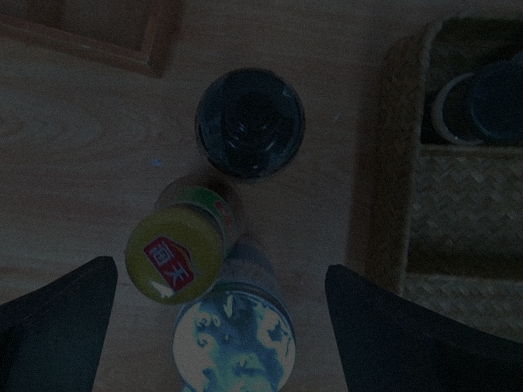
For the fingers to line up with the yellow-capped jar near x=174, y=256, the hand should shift 0.6 in left.
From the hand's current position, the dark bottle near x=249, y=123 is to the right.
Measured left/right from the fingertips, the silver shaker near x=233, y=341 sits 0.3 in right.
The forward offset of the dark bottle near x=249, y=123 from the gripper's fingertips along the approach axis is 3.1 in.
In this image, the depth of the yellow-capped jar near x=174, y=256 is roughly 5.1 in.
